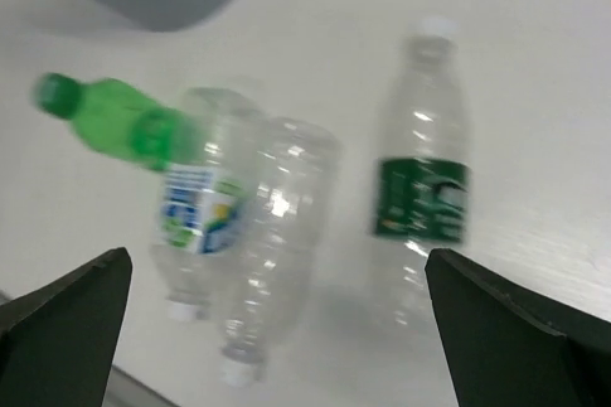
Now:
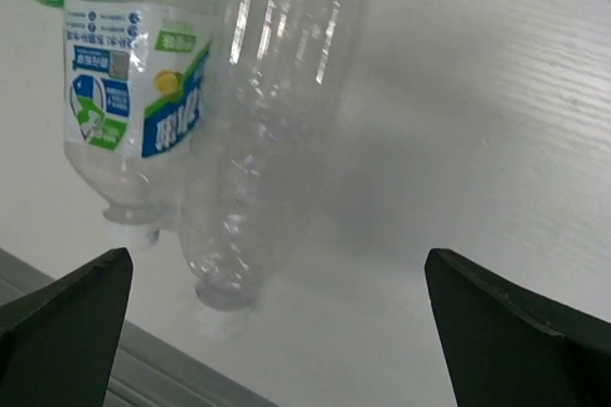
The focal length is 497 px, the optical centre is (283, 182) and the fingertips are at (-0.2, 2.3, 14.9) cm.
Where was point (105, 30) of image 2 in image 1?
[187, 180]
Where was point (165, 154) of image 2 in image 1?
[214, 254]
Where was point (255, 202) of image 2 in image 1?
[267, 284]
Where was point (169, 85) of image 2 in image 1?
[221, 212]
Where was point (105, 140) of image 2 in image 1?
[177, 242]
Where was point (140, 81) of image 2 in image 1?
[204, 207]
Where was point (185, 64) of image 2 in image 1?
[232, 202]
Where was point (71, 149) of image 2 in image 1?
[154, 248]
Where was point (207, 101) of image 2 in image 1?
[242, 227]
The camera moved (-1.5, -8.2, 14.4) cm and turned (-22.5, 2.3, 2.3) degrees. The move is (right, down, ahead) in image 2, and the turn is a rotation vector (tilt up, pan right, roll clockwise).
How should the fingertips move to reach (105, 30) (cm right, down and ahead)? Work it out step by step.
In image 1: (187, 180)
Lens distortion: small
Corrected for the turn = (187, 180) rotated by (22.5, -2.3, -2.3) degrees = (153, -22)
Disparity in y = -22 − 30 = -52 px
Pixels from centre = -22 − 182 = -204 px
Depth = (focal length × move down − pixels from centre × move ahead) ÷ disparity = (497 × (-8.2) − (-204) × 14.4) ÷ (-52) = (-4075.4 − (-2937.6)) ÷ (-52) = -1137.8 ÷ (-52) = 21.9 cm
Right of the camera = (x − centre x) × depth ÷ focal length = (105 − 283) × 21.9 ÷ 497 = -7.8 cm
Down from the camera = (y − centre y) × depth ÷ focal length = (30 − 182) × 21.9 ÷ 497 = -6.7 cm
Offset = (right, down, depth) − fingertips = (-7.8, -6.7, 21.9) − (-0.2, 2.3, 14.9) = (-7.6, -9.0, 7.0) cm
If I closed now, would that point be between the fingertips? no
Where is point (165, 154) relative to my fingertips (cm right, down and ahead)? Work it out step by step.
In image 1: (214, 254)
Lens distortion: small
Corrected for the turn = (214, 254) rotated by (22.5, -2.3, -2.3) degrees = (191, 59)
Disparity in y = 59 − 154 = -95 px
Pixels from centre = 59 − 182 = -123 px
Depth = (focal length × move down − pixels from centre × move ahead) ÷ disparity = (497 × (-8.2) − (-123) × 14.4) ÷ (-95) = (-4075.4 − (-1771.2)) ÷ (-95) = -2304.2 ÷ (-95) = 24.3 cm
Right of the camera = (x − centre x) × depth ÷ focal length = (165 − 283) × 24.3 ÷ 497 = -5.8 cm
Down from the camera = (y − centre y) × depth ÷ focal length = (154 − 182) × 24.3 ÷ 497 = -1.4 cm
Offset = (right, down, depth) − fingertips = (-5.8, -1.4, 24.3) − (-0.2, 2.3, 14.9) = (-5.6, -3.7, 9.4) cm
If I closed now, would that point be between the fingertips? no
